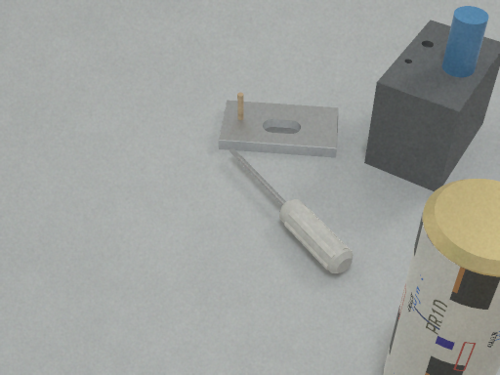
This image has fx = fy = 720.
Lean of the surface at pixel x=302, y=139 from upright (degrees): 90
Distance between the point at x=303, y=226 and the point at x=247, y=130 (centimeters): 10.7
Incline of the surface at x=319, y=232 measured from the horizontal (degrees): 8
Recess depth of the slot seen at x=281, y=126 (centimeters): 0.8
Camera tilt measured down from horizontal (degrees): 45
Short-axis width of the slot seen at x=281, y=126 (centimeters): 1.5
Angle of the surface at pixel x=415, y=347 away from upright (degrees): 0
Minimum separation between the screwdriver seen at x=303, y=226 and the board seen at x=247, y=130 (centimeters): 0.9
